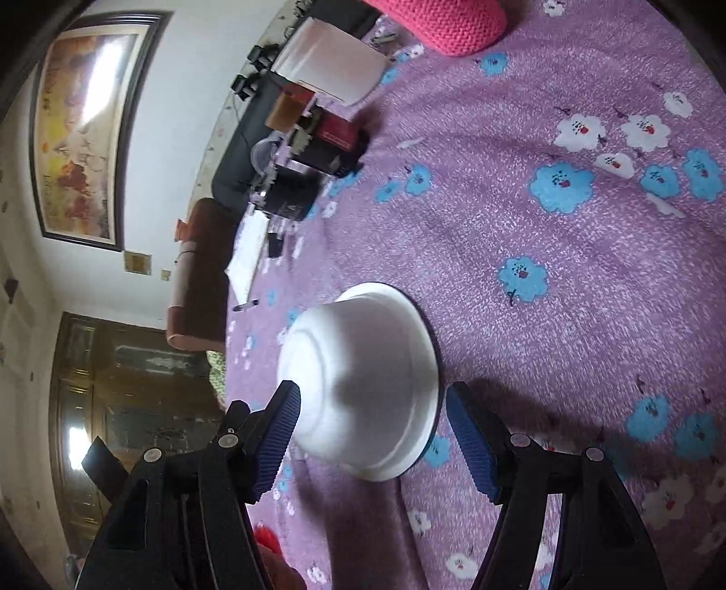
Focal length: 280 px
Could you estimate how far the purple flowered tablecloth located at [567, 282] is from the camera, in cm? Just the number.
9
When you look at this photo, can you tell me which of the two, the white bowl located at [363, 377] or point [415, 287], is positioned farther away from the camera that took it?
point [415, 287]
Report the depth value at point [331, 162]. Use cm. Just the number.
22
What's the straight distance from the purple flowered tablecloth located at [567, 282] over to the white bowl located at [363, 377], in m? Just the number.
0.10
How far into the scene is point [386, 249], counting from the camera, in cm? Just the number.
18
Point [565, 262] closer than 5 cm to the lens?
no
